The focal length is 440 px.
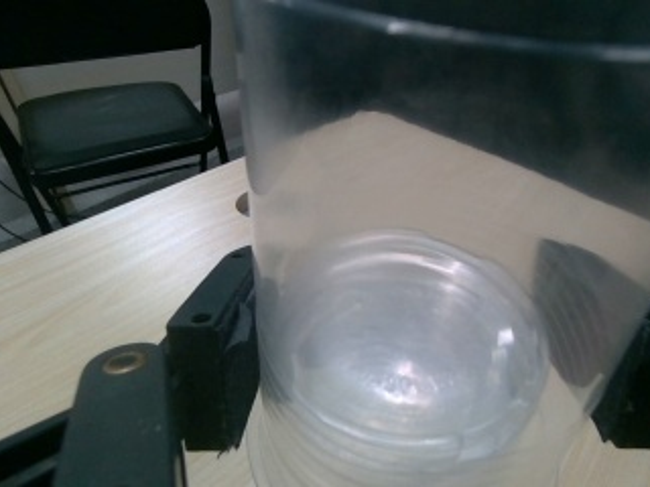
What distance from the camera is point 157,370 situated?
0.066m

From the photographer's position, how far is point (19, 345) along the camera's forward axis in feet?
0.983

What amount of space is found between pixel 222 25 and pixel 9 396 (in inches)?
53.54

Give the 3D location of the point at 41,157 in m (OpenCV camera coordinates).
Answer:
(-0.571, -0.175, 0.941)

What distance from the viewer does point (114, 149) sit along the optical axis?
0.976m

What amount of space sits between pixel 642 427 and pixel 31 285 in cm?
38.2

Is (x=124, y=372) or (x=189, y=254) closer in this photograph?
(x=124, y=372)

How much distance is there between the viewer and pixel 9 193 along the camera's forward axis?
125.0 centimetres

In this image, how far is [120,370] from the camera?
6.7 centimetres

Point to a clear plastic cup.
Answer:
(411,305)

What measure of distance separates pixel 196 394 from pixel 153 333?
0.253 metres

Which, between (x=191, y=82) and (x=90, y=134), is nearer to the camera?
(x=90, y=134)

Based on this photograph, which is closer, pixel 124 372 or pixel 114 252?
pixel 124 372

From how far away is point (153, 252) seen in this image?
0.369 metres

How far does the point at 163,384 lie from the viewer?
2.48 inches

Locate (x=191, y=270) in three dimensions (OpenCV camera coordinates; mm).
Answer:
(-102, 21, 351)

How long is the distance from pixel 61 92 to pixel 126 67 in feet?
0.594

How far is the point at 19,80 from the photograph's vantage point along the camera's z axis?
1182 millimetres
